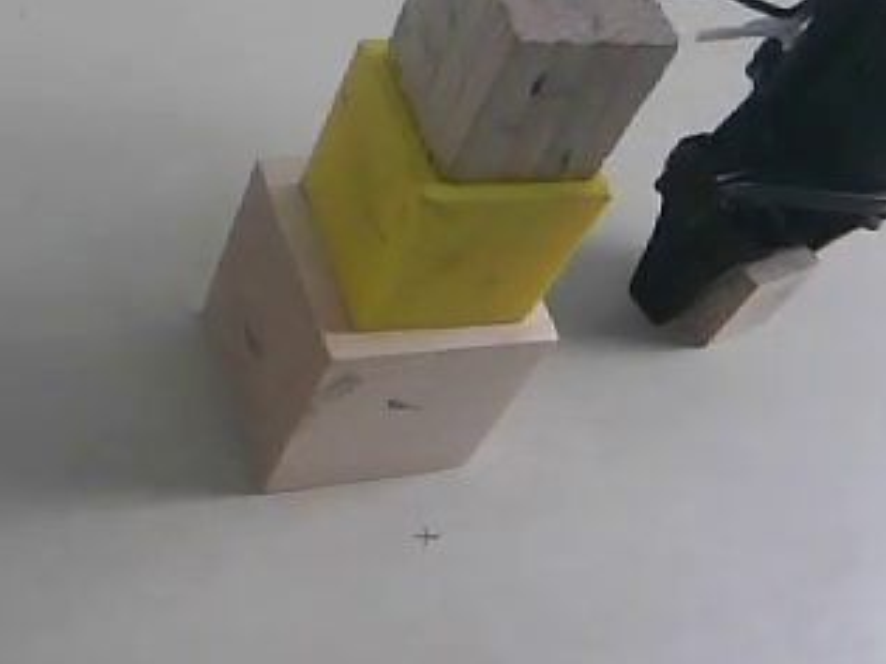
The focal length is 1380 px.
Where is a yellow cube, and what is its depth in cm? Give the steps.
Pixel: (428, 249)
Endpoints: (316, 151), (546, 291)
Apparent span = sqrt((546 - 316)^2 + (291 - 151)^2) = 269 px
Actual span ≈ 8.1 cm
Distance from the camera = focal length * actual span / apparent span = 1380 * 8.1 / 269 = 41.6 cm
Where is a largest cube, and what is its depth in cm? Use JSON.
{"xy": [347, 403], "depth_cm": 42.6}
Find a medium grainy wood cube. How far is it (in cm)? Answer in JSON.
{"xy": [533, 35], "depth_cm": 33.4}
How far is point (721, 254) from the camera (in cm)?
51.3
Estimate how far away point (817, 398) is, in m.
0.564
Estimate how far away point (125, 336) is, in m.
0.484
